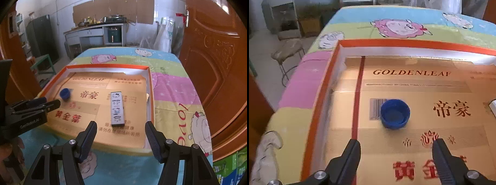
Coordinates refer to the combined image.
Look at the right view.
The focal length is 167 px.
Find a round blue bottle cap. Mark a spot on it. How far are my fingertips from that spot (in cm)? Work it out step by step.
Where the fingertips would meet: pixel (397, 142), depth ≈ 13.1 cm
Round blue bottle cap: pixel (395, 113), depth ≈ 17.3 cm
Ahead = object depth − fingertip depth = 17.3 − 13.1 = 4.2 cm
Right of the fingertips ≈ -0.2 cm
Down from the fingertips ≈ -2.0 cm
Distance = √(ahead² + right² + down²) = √(4.2² + (-0.2)² + (-2.0)²) = 4.7 cm
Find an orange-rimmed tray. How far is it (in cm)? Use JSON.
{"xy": [312, 116], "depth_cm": 14.0}
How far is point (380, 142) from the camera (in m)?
0.162
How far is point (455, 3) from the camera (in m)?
1.123
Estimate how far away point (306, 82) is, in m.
0.208
